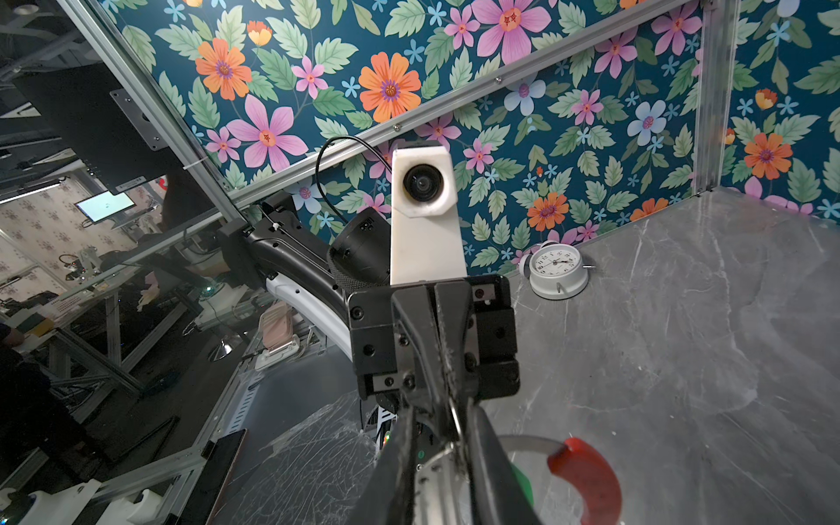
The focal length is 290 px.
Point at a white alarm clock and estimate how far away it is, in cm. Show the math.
Position in the image: (557, 270)
Endpoints: (541, 247), (571, 297)
Size in the image = √((571 − 541)² + (297 − 247)²) = 58 px
Real size ≈ 12.1 cm
Distance from the camera = focal length × real size / size in the image = 290 × 12.1 / 58 = 60.5 cm
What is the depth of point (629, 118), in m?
0.652
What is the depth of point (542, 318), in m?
0.573
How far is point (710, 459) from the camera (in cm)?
33.1
